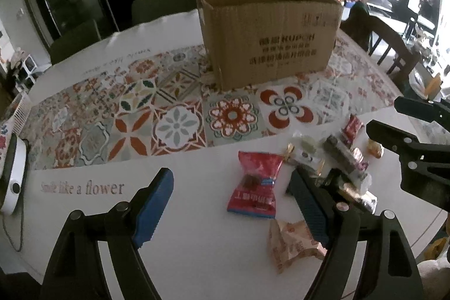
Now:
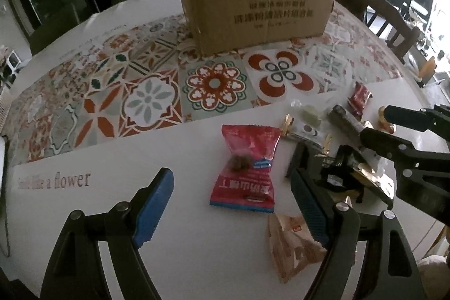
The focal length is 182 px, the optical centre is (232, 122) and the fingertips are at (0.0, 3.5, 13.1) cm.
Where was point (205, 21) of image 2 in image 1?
[225, 62]
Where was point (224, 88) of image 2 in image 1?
[240, 120]
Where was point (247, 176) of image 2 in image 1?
[256, 191]
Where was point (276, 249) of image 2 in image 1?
[275, 247]
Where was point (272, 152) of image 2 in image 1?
[276, 173]
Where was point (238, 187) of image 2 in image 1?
[249, 198]
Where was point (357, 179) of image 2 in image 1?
[342, 196]
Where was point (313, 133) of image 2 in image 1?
[309, 158]
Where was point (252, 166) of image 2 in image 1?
[260, 183]
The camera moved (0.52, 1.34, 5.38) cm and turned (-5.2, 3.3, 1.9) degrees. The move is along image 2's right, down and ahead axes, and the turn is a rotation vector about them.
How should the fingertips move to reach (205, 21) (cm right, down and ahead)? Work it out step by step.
In image 1: (225, 62)
Lens distortion: too large to triangulate
Depth by eye ≈ 19.4 cm
Right of the camera ≈ -3.3 cm
Down from the camera ≈ -12.3 cm
Offset = (right, down, depth) - fingertips = (-3.3, -12.3, 19.4) - (0.0, 3.5, 13.1) = (-3.3, -15.8, 6.3) cm
Between the fingers? no
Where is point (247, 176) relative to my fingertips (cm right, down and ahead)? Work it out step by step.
In image 1: (256, 191)
Lens distortion: small
Without the rotation = (256, 191) rotated by (5.2, -3.3, -1.9) degrees = (247, 172)
Parallax in y = 172 - 176 = -4 px, too small to triangulate
Depth by eye ≈ 14.8 cm
Right of the camera ≈ 1.3 cm
Down from the camera ≈ 4.6 cm
Offset = (right, down, depth) - fingertips = (1.3, 4.6, 14.8) - (0.0, 3.5, 13.1) = (1.3, 1.1, 1.7) cm
Between the fingers? maybe
